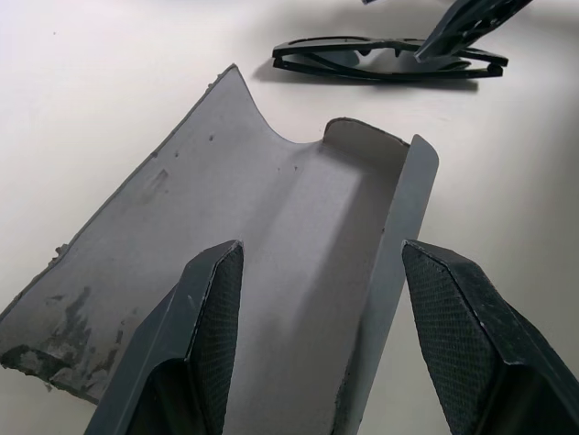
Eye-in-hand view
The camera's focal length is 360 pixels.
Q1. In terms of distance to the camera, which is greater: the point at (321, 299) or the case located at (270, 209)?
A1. the case located at (270, 209)

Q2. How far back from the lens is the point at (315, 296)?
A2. about 15.0cm

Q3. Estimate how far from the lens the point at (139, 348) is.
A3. about 6.1cm

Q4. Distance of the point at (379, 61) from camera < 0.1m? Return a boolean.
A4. false

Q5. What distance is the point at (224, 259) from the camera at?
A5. about 8.4cm

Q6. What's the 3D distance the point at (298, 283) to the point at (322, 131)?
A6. about 9.5cm

